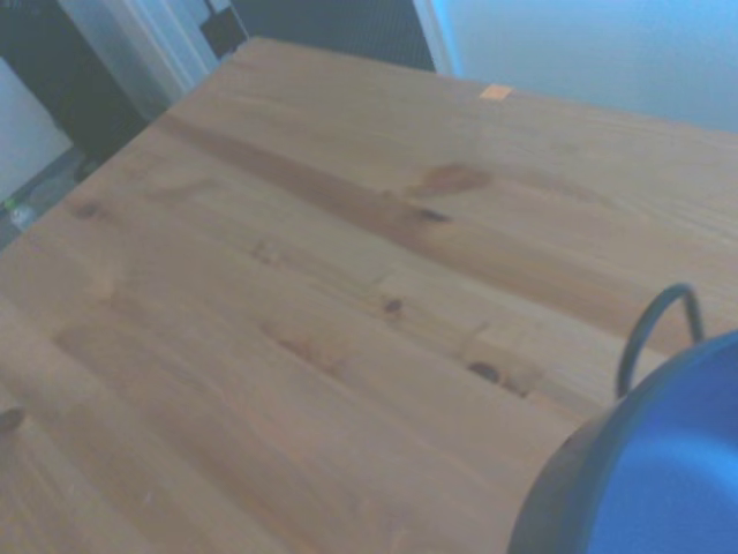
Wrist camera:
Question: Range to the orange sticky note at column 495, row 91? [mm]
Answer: 542mm.

